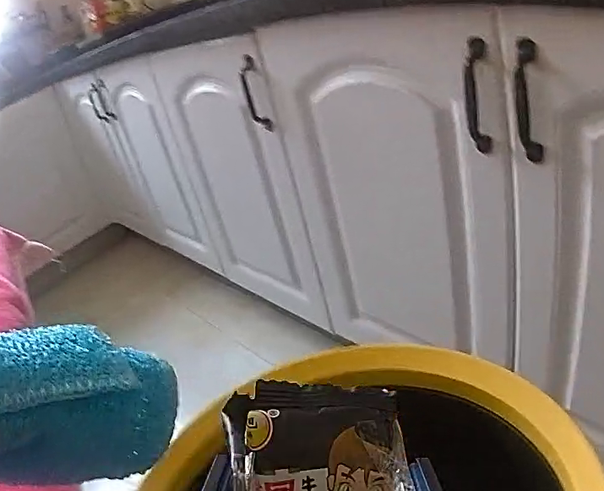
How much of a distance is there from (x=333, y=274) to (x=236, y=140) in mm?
299

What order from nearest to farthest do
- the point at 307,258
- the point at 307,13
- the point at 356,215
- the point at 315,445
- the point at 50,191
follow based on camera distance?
1. the point at 315,445
2. the point at 307,13
3. the point at 356,215
4. the point at 307,258
5. the point at 50,191

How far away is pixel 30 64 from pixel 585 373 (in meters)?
2.234

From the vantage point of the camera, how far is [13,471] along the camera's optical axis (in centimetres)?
12.3

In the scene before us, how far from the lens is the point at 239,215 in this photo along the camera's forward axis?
42.52 inches

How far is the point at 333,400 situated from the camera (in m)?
0.121

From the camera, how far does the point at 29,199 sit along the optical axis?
1.660 meters

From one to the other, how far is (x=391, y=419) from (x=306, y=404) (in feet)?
0.071

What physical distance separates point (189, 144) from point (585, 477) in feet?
3.298

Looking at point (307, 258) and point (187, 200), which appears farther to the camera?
point (187, 200)

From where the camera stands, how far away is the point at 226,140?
95.2cm

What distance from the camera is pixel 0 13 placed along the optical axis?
5.990 feet

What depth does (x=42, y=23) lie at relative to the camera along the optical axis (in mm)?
1913

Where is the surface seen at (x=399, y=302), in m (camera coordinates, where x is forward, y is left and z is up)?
(0.793, -0.152, -0.086)

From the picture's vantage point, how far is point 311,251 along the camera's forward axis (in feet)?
3.033

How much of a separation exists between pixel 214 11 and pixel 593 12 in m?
0.566

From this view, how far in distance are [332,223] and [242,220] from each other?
302 millimetres

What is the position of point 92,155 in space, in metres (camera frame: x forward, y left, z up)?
(1.672, 0.714, 0.330)

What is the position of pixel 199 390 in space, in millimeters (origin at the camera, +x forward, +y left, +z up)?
(1128, 234, -322)

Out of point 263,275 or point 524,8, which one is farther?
point 263,275

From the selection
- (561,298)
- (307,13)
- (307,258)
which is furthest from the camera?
(307,258)

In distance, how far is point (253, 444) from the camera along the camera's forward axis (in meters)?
0.109

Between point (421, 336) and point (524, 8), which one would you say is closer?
point (524, 8)
